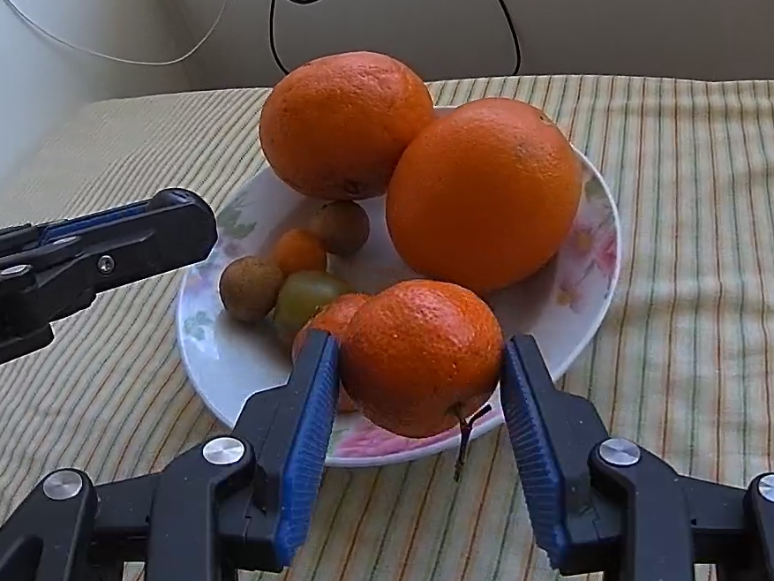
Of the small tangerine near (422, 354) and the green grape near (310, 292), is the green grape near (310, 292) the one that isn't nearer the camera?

yes

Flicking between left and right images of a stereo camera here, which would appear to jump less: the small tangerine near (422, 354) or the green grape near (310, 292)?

the green grape

